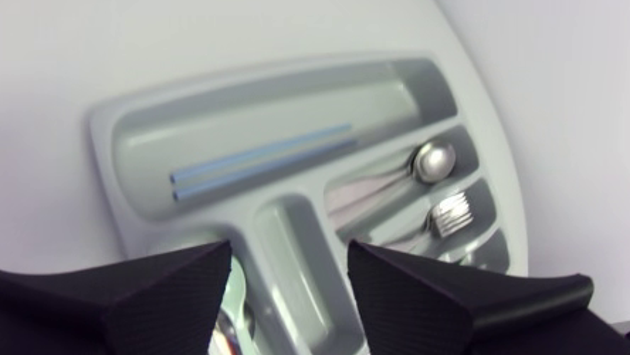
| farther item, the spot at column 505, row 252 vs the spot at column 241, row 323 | The spot at column 505, row 252 |
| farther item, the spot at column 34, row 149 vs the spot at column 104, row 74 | The spot at column 104, row 74 |
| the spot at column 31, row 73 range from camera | 15.8 centimeters |
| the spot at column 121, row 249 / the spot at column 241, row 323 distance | 9.3 centimeters |
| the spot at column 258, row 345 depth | 20.2 centimeters |
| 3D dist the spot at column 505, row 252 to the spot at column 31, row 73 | 49.8 centimeters |
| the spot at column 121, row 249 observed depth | 17.5 centimeters |
